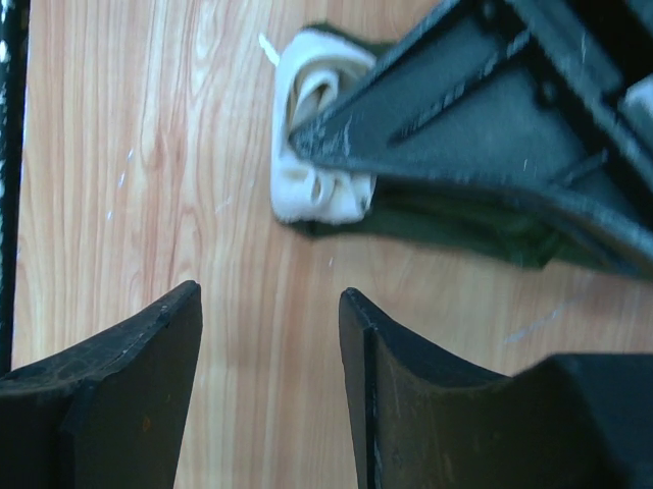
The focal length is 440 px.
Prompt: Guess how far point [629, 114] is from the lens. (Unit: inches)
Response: Roughly 4.5 in.

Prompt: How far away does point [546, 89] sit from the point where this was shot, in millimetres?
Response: Close to 128 mm.

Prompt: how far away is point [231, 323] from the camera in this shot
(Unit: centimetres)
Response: Depth: 19.2 cm.

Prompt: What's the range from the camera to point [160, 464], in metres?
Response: The camera is 0.094 m from point [160, 464].

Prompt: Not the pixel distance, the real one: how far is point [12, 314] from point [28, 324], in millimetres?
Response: I get 9 mm.

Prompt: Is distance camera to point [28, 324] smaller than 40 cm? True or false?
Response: True.

